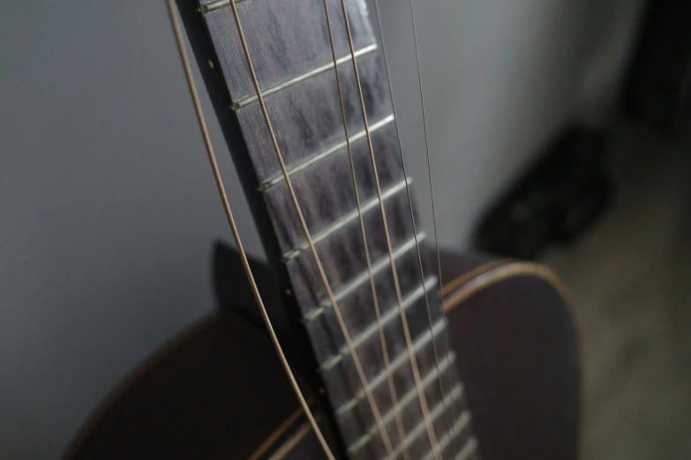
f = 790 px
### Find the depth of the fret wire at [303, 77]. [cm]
27.2 cm

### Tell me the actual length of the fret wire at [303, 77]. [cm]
5.4 cm

